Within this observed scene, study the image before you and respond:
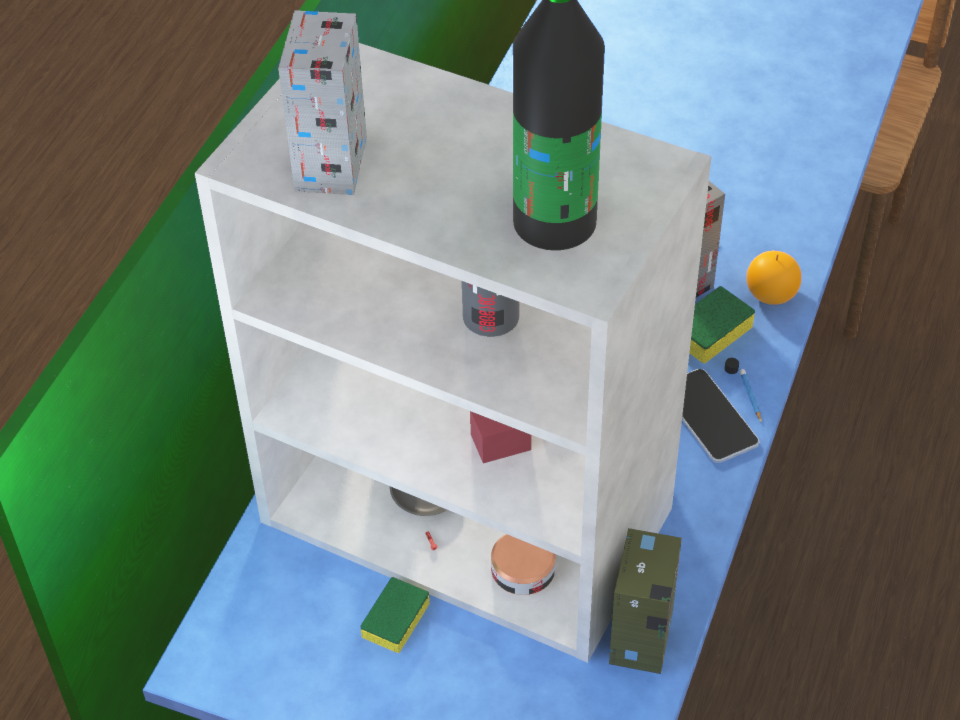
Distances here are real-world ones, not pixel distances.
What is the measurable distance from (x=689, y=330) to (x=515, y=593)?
433 mm

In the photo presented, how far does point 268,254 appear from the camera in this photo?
6.875ft

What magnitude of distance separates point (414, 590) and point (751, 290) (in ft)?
2.36

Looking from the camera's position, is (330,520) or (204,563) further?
(204,563)

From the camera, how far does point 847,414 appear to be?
12.032 ft

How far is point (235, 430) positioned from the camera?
8.507 feet

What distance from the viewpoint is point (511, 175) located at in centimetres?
189.4

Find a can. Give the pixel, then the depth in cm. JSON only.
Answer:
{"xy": [521, 566], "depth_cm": 227.6}

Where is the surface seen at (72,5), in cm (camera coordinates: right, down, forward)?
(-107.2, -93.3, 461.4)

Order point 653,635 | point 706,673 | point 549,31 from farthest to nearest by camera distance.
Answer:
point 706,673
point 653,635
point 549,31

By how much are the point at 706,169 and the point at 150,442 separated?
0.85 meters

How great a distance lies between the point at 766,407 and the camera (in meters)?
2.51

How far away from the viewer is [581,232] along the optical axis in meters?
1.81

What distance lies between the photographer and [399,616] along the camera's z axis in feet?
7.41

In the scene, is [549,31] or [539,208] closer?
[549,31]

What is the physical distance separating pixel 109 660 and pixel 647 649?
2.415 feet

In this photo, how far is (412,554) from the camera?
91.89 inches

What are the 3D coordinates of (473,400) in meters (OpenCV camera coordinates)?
(-0.007, 0.045, 1.961)

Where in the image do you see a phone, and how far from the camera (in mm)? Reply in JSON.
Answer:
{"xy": [715, 419], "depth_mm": 2488}
